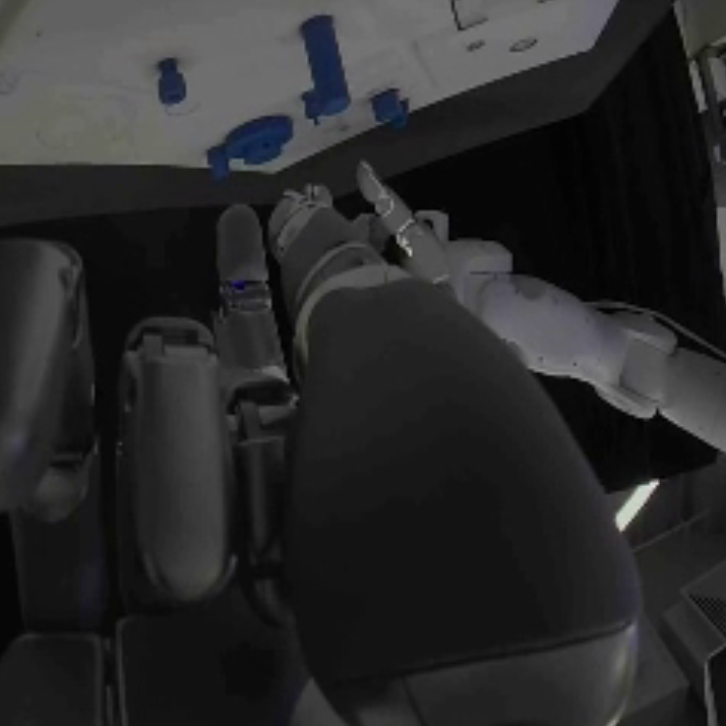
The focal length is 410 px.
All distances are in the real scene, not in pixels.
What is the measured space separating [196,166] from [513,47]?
0.300 m

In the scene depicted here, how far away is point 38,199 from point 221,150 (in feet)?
0.552

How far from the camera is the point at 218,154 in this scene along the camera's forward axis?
1.073 ft

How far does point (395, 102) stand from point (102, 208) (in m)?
0.314

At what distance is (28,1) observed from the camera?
82mm

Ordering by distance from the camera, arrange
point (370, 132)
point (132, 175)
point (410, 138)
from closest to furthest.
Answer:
point (132, 175) < point (370, 132) < point (410, 138)

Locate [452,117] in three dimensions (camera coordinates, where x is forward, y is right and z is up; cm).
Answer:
(49.7, 12.3, 25.6)

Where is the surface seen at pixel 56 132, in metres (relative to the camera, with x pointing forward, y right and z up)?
(0.188, -0.184, 0.110)

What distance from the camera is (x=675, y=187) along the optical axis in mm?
1149

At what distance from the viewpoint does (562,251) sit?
1251 mm

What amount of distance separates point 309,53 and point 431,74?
178 mm

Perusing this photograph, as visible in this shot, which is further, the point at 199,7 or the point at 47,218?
the point at 47,218

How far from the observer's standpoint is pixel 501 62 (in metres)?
0.315

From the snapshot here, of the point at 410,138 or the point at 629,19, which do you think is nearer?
the point at 629,19

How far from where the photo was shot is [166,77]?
154mm

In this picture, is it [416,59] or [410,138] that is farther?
[410,138]

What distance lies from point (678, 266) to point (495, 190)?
72.0 cm

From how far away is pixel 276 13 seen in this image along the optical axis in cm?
15.4

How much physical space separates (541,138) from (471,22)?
1.234 meters

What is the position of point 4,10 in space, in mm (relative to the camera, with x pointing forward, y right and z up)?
(85, -122, 97)

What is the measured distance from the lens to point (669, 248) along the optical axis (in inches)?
46.70

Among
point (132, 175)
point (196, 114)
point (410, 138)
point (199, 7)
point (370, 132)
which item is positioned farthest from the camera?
point (410, 138)

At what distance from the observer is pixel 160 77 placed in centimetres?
15.6
